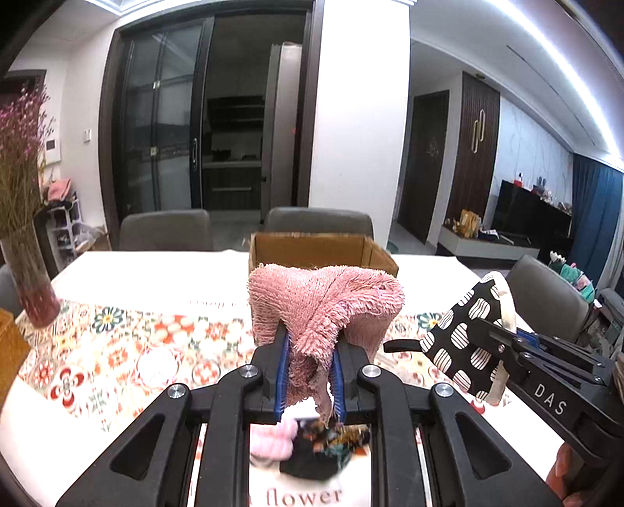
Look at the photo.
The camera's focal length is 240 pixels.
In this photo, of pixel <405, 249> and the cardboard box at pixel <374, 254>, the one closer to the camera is the cardboard box at pixel <374, 254>.
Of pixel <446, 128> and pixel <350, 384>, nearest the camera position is pixel <350, 384>.
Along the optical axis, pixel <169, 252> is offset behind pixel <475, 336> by 54.5 cm.
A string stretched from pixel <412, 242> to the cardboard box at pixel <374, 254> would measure 283.3 cm.
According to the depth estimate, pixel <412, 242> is 296.9 cm from the camera.
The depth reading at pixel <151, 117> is 114.4 cm.
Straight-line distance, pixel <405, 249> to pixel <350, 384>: 289.5 cm.
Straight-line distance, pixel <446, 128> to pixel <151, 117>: 299.4 cm.
